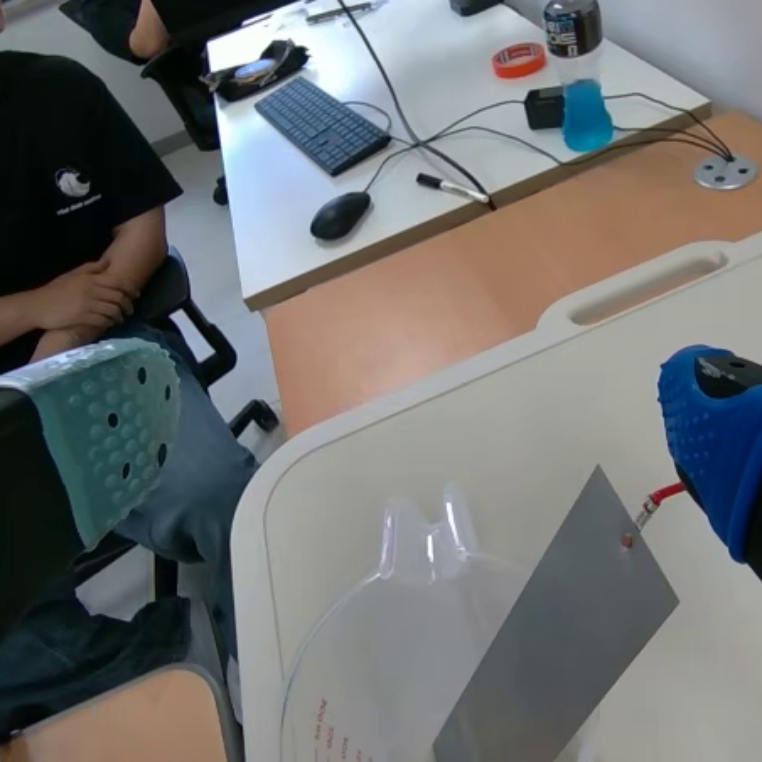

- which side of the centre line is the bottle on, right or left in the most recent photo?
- Right.
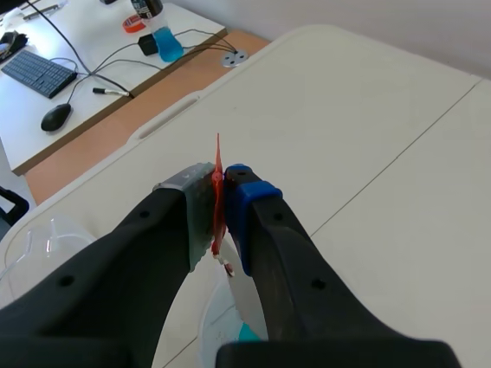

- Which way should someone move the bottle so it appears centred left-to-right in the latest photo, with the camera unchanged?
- Right.
